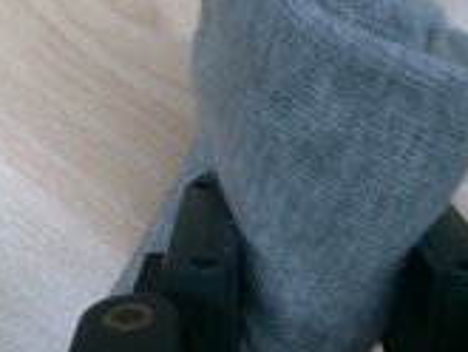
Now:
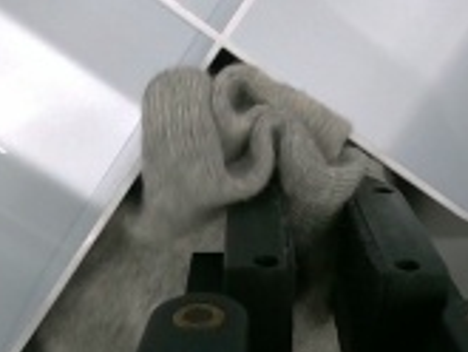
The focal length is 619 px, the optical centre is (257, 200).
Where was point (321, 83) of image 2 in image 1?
out of view
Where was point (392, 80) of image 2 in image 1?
out of view
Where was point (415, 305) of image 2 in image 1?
on the gripper
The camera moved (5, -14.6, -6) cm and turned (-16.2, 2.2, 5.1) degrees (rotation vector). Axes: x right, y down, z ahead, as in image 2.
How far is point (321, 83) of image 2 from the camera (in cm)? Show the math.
Match in image 1: out of view, so can't triangulate
Depth ≈ 15.4 cm
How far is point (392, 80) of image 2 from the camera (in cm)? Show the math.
Match in image 1: out of view, so can't triangulate
Depth ≈ 15.6 cm
